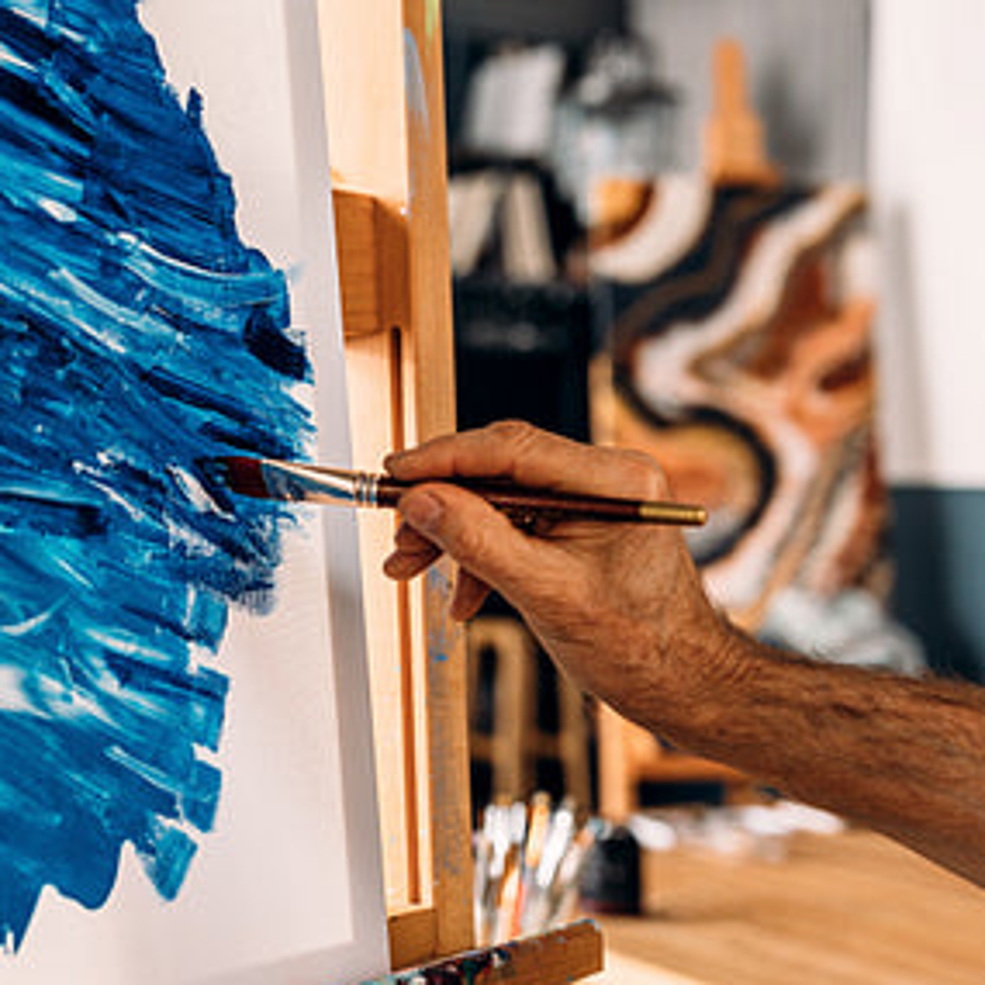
Out of the paintbrush near (392, 492) and the blurred painting in background, which has the greater longest dimension?
The blurred painting in background
Which is closest to the camera between the paintbrush near (392, 492) and the blurred painting in background?
The paintbrush
